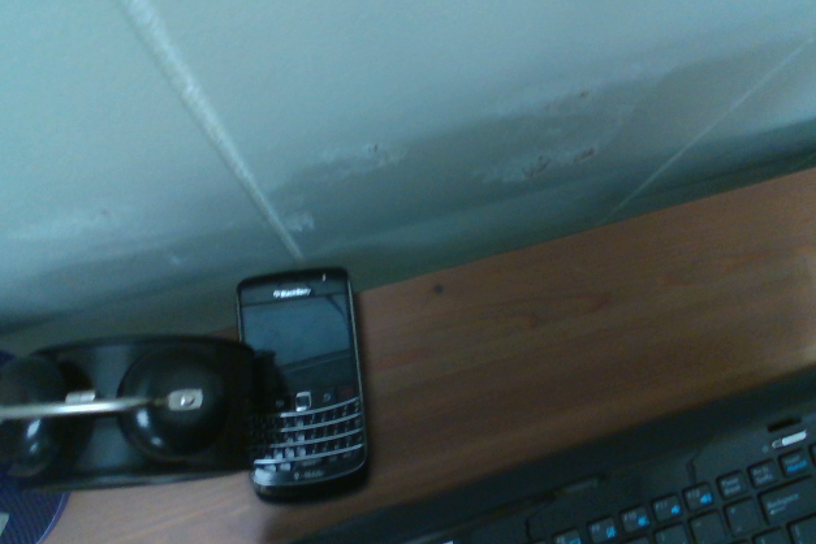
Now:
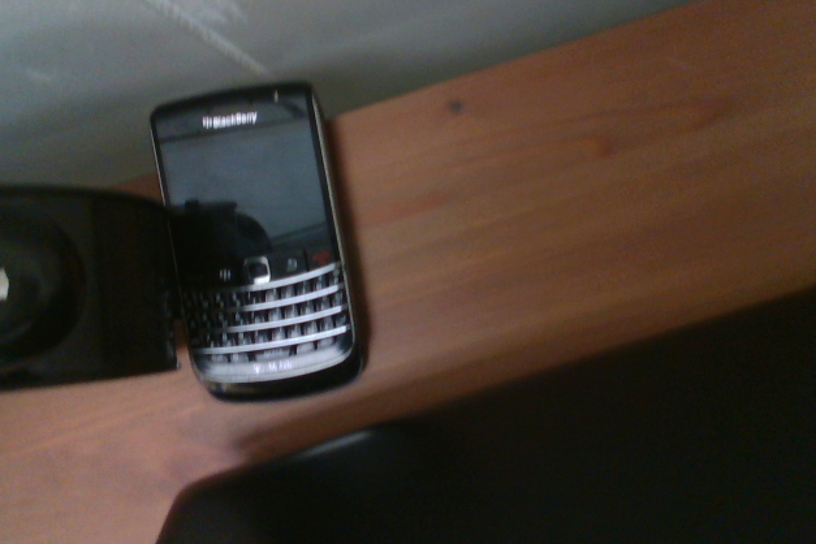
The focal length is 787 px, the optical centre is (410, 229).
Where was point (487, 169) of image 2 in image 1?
[458, 334]
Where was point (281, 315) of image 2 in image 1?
[317, 434]
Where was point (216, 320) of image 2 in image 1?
[270, 438]
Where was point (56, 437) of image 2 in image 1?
[134, 531]
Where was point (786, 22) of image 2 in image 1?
[643, 248]
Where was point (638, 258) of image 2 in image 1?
[557, 397]
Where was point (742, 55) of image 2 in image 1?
[617, 267]
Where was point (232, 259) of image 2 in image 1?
[284, 392]
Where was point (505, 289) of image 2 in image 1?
[470, 418]
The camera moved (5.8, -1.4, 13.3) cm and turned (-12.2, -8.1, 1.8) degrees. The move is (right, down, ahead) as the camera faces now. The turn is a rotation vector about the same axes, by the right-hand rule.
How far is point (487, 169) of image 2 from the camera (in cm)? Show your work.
In image 1: (458, 334)
Lens distortion: small
Corrected for the turn = (458, 334) rotated by (12.2, 8.1, -1.8) degrees = (572, 162)
Disparity in x = 572 - 487 = 85 px
Pixels from centre = 572 - 410 = 162 px
Depth = (focal length × move right - pixels from centre × move ahead) / disparity = (787 × 5.8 - 162 × 13.3) / 85 = (4564.6 - 2154.6) / 85 = 2410 / 85 = 28.4 cm
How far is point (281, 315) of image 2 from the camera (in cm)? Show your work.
In image 1: (317, 434)
Lens distortion: small
Corrected for the turn = (317, 434) rotated by (12.2, 8.1, -1.8) degrees = (434, 262)
Disparity in x = 434 - 281 = 153 px
Pixels from centre = 434 - 410 = 24 px
Depth = (focal length × move right - pixels from centre × move ahead) / disparity = (787 × 5.8 - 24 × 13.3) / 153 = (4564.6 - 319.2) / 153 = 4245.4 / 153 = 27.7 cm
